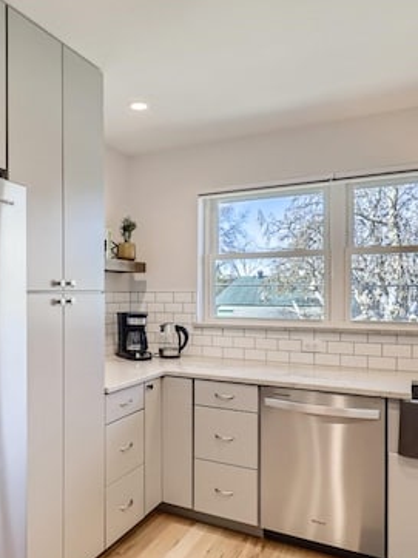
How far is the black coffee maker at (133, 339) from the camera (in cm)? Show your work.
Edges: (133, 311), (133, 360)
Real size: about 33.6 cm
Size in pixels = 360 - 311 = 49 px
Focal length: about 470 px
Depth = focal length * real size / size in pixels = 470 * 33.6 / 49 = 322.3 cm
